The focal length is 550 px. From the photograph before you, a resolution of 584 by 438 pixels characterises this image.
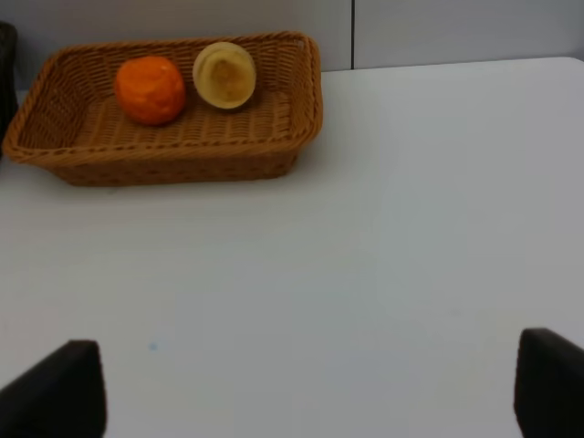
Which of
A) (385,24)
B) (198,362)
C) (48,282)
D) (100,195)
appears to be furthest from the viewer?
(385,24)

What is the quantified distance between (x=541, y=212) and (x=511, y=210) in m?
0.025

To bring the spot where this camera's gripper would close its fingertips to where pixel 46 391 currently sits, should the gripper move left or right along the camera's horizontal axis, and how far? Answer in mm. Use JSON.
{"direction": "left", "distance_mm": 46}

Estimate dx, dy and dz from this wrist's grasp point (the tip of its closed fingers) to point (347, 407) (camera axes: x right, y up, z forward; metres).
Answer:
(0.034, -0.093, 0.250)

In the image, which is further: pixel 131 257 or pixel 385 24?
pixel 385 24

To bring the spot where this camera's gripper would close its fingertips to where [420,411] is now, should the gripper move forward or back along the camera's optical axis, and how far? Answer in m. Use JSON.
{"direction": "forward", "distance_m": 0.245}

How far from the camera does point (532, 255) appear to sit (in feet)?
1.477

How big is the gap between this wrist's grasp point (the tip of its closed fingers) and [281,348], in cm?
29.2

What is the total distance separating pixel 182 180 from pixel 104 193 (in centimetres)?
7.9

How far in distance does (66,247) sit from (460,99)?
1.426ft

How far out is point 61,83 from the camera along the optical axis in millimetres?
587

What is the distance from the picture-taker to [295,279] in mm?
450

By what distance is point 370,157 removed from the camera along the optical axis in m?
0.553

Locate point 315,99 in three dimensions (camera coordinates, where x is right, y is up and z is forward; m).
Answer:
(0.024, 0.116, 0.515)

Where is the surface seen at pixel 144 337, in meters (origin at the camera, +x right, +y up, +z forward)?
(-0.111, -0.087, 0.421)

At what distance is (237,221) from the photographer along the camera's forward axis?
0.502m

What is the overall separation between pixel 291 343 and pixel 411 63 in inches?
15.92

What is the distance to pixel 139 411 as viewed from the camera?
379 millimetres

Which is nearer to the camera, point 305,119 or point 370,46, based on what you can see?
point 305,119

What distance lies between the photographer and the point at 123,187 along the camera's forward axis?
54.4 cm

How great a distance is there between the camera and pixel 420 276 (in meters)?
0.442

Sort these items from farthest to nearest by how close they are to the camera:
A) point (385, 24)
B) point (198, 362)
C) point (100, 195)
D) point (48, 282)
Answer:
point (385, 24) → point (100, 195) → point (48, 282) → point (198, 362)

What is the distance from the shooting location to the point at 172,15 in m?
0.605

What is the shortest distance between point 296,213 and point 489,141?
21.4 centimetres

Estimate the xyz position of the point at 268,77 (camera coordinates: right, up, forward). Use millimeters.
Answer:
(-24, 163, 618)

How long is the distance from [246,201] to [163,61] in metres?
0.177

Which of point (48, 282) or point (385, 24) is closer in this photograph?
point (48, 282)
